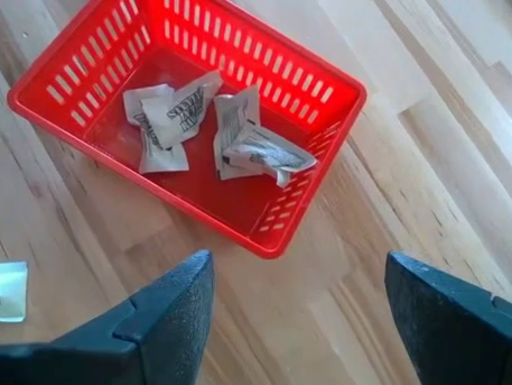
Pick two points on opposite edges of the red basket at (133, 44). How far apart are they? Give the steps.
Actual span: about 15.4 cm
Edges: (67, 26), (324, 175)
Span in pixels = sqrt((324 - 67)^2 + (175 - 26)^2) = 297 px
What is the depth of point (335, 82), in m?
0.207
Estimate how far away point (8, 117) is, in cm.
22.3
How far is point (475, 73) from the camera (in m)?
0.292
